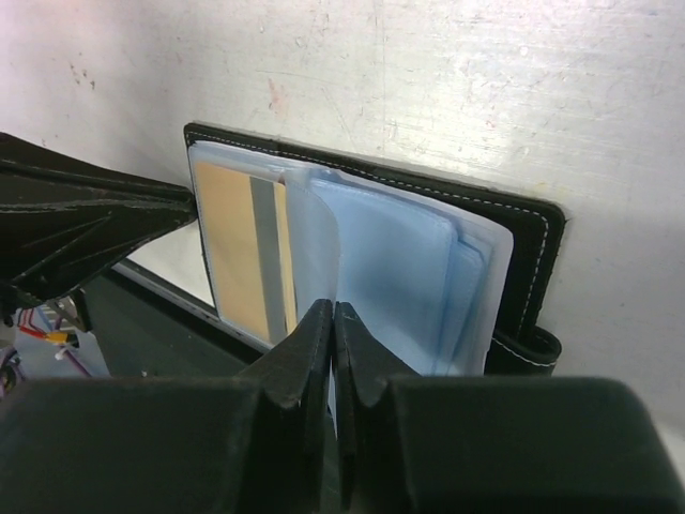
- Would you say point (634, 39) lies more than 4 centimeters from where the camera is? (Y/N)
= Y.
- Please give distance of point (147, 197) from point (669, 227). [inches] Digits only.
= 7.4
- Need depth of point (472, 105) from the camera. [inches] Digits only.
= 4.6
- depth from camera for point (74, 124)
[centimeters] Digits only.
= 25.3
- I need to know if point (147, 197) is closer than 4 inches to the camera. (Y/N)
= N.
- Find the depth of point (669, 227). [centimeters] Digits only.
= 10.1
